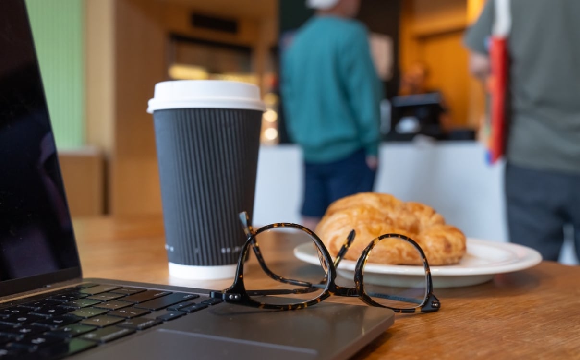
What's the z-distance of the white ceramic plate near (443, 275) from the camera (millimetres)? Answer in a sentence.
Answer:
That's 611 millimeters.
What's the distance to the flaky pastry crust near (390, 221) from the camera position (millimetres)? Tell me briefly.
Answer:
Somewhere near 659 millimeters.
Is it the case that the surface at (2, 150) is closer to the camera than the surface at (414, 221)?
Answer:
Yes.
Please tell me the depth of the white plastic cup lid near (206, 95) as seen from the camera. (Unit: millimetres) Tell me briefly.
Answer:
Somewhere near 624 millimeters.
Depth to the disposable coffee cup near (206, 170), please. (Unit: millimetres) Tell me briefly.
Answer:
Roughly 631 millimeters from the viewpoint.
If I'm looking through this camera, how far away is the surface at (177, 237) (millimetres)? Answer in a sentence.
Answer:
I'd say 639 millimeters.
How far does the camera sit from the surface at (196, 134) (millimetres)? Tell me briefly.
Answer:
Somewhere near 628 millimeters.
